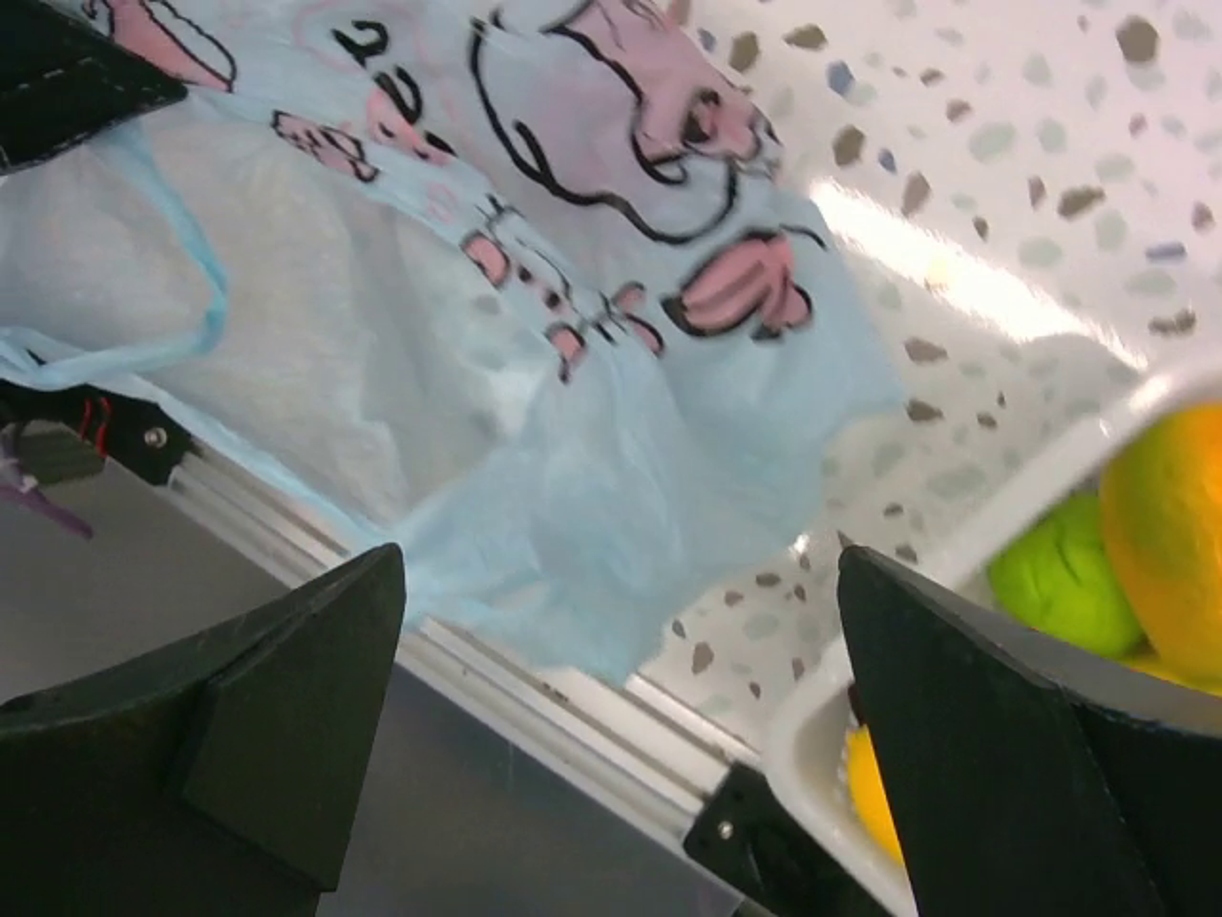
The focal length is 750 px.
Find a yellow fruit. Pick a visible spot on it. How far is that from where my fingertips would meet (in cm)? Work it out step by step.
Where the fingertips would meet: at (619, 561), depth ≈ 14.9 cm
Yellow fruit: at (871, 820), depth ≈ 32.1 cm
Ahead = object depth - fingertip depth = 32.1 - 14.9 = 17.2 cm
Right of the fingertips ≈ 10.7 cm
Down from the fingertips ≈ 13.3 cm
Distance = √(ahead² + right² + down²) = √(17.2² + 10.7² + 13.3²) = 24.2 cm
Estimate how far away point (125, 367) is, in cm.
31.4
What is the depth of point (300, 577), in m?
0.50
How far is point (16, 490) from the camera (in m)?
0.53
